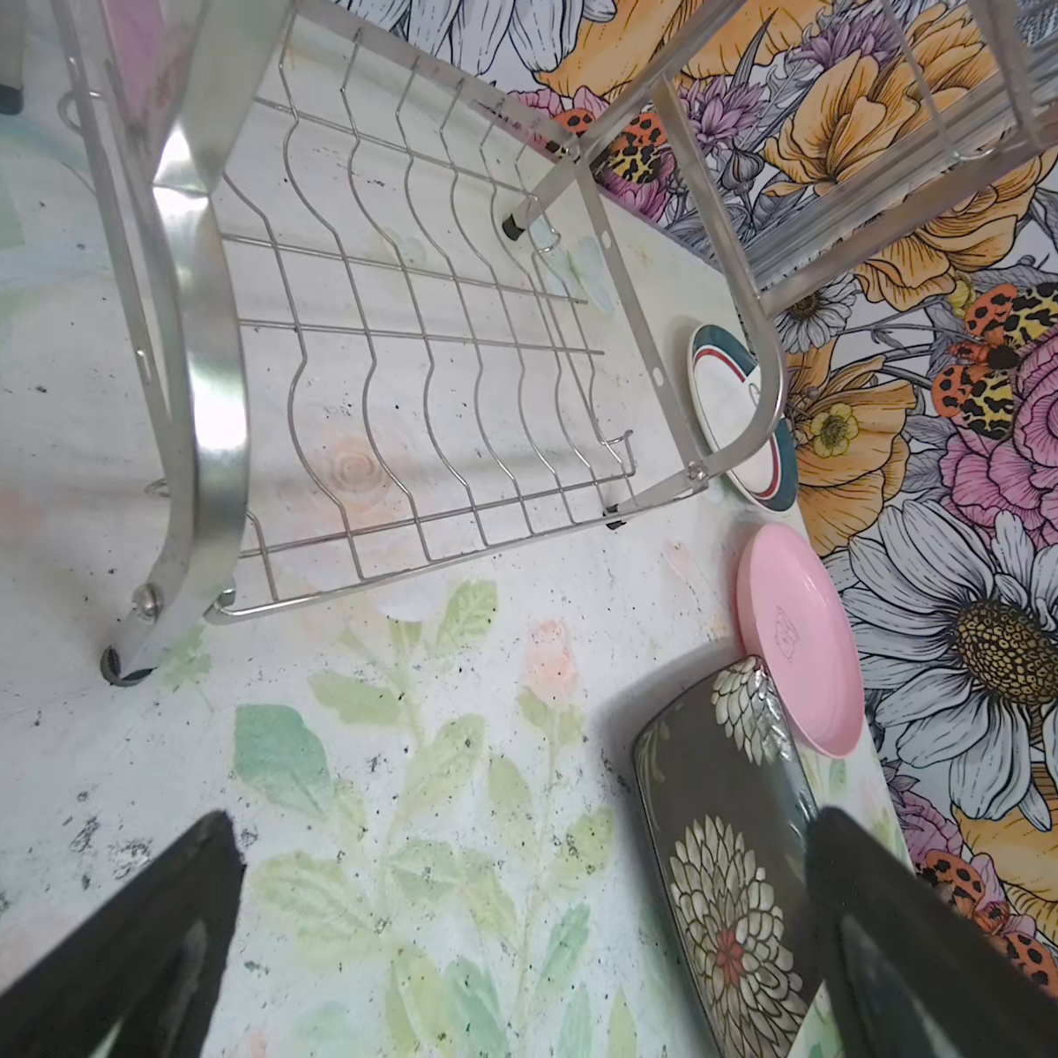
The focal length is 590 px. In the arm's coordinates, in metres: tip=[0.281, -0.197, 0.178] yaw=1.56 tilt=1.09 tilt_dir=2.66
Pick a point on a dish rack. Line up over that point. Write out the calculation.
Dish rack: pixel (345, 207)
Going straight down, the gripper lands at: (212, 828)
Gap right in the picture ≈ 0.007 m
Gap up in the picture ≈ 0.307 m
Picture right, in the arm's axes = (cos(yaw), sin(yaw)) = (cos(1.56), sin(1.56)) = (0.011, 1.000)
Picture up, in the arm's axes = (-sin(yaw), cos(yaw)) = (-1.000, 0.011)
Move = gap right × picture right + gap up × picture up = 0.007 × (0.011, 1.000) + 0.307 × (-1.000, 0.011) = (-0.307, 0.010) m
Target = tip + move = (0.281, -0.197) + (-0.307, 0.010) = (-0.026, -0.187) m
Distance to move = √((-0.307)² + 0.010²) = 0.307 m
Lined up already (within 0.02 m)? 0.307 ≥ 0.02, so no
